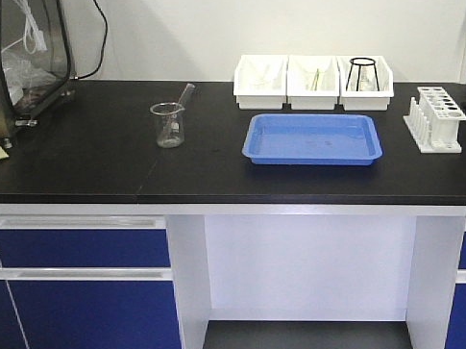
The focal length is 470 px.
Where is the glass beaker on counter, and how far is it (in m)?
(169, 115), 1.201 m
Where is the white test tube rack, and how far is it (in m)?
(432, 121), 1.172 m
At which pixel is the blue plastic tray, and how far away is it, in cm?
(271, 139), 123.9 cm
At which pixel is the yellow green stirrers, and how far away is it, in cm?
(315, 83), 156.4 cm
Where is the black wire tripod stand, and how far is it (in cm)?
(360, 62), 156.2 cm
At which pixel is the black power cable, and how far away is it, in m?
(101, 3), 1.580 m
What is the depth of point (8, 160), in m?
1.118
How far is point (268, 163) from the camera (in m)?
1.097
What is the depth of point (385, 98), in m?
1.382
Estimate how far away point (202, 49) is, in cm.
162.4
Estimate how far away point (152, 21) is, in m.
1.602
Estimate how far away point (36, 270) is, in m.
1.130
